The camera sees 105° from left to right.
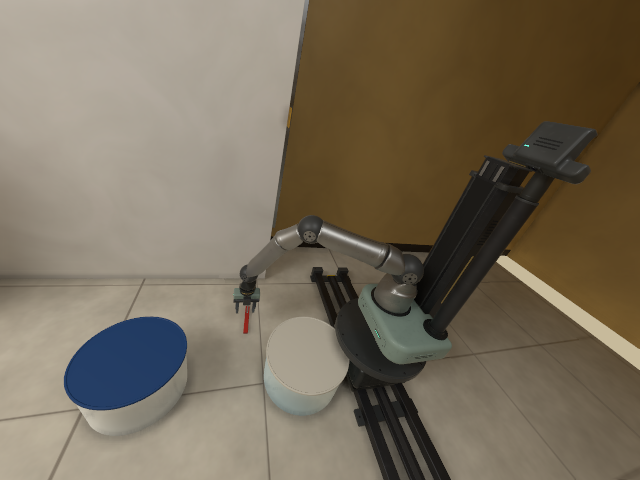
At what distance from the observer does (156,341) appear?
87.7 centimetres

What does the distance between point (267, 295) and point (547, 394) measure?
1.608m

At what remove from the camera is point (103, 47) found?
32.48 inches

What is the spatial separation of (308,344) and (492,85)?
197.4cm

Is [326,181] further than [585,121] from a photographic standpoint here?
No

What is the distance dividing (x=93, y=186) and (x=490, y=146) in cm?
247.5

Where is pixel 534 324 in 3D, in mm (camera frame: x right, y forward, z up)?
(1576, 1798, -621)

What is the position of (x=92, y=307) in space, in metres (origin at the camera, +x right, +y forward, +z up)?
(-1.060, 1.140, -0.315)

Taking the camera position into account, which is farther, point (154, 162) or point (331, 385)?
point (154, 162)

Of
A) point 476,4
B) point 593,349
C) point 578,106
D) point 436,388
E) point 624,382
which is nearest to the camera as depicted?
point 436,388

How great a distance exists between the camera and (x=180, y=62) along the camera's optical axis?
894 mm

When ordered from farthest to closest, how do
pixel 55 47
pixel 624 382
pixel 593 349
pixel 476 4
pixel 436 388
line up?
1. pixel 593 349
2. pixel 624 382
3. pixel 476 4
4. pixel 436 388
5. pixel 55 47

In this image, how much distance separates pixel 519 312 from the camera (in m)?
1.883

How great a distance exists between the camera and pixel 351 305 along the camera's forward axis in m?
1.193

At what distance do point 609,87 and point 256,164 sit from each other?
271.3cm

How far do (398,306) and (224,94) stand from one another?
107.0 centimetres

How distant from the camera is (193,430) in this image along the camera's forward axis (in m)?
0.847

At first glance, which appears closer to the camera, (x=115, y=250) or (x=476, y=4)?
(x=115, y=250)

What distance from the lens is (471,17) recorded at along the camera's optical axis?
1372 millimetres

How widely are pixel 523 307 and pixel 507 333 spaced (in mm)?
485

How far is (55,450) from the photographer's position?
0.735 metres

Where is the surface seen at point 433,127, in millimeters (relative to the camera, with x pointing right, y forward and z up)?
(778, 1678, 772)

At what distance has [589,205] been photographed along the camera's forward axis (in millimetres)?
2129
